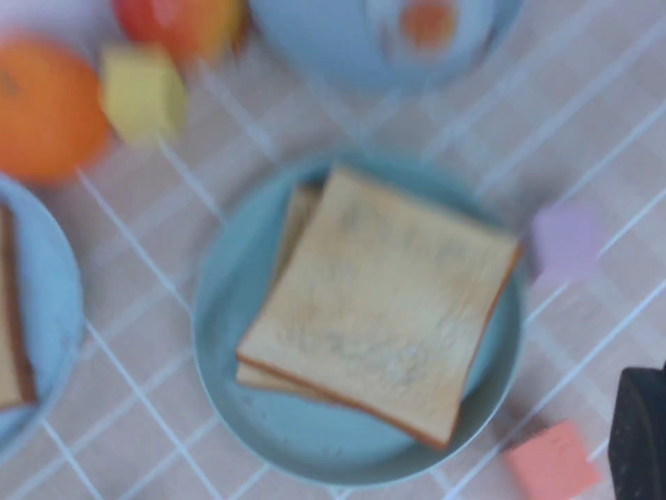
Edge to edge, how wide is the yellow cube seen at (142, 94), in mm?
47 mm
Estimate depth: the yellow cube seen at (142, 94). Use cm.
35.1 cm
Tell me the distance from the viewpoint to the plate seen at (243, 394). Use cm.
33.3 cm
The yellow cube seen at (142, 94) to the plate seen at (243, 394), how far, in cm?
17.6 cm
